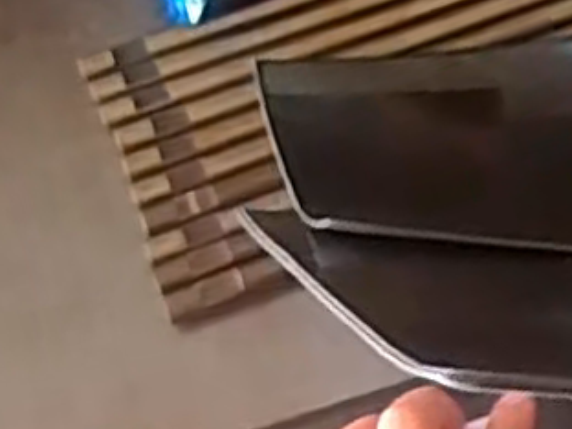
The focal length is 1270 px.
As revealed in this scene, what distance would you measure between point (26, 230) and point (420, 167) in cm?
17.3

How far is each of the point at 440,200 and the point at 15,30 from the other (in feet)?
0.73

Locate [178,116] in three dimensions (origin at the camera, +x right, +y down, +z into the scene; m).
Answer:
(-0.046, -0.042, 0.544)

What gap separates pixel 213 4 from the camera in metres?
0.55

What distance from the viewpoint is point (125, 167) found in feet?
1.76

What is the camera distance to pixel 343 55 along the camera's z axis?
1.754ft

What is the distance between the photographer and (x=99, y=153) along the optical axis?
1.812 ft

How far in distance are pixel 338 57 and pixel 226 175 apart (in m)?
0.07

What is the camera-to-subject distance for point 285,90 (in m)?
0.51

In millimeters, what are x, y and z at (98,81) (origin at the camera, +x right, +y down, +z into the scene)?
(-81, -58, 554)

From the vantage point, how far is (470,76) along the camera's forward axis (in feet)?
1.69

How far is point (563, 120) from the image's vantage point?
0.51 metres

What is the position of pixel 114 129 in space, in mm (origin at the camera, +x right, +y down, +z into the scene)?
(-73, -36, 544)

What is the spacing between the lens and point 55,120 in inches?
22.17

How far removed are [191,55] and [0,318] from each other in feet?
0.45

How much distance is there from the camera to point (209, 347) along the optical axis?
0.51 metres
